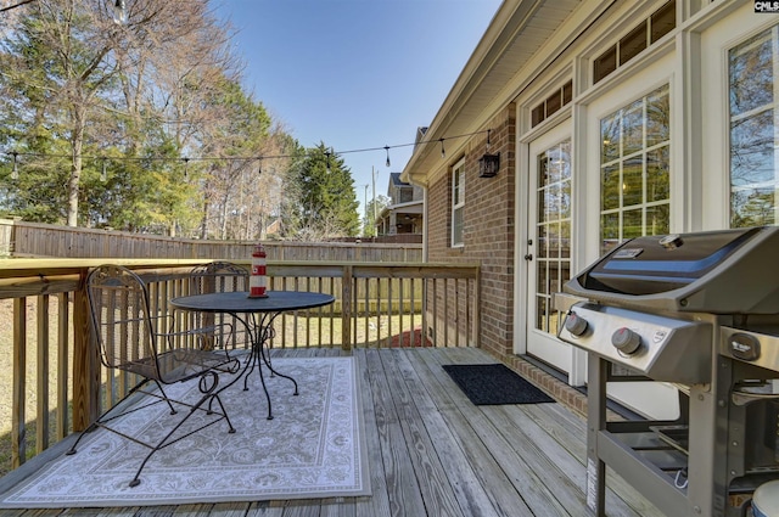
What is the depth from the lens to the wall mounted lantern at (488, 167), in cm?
357.6
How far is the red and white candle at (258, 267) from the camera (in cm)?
244.9
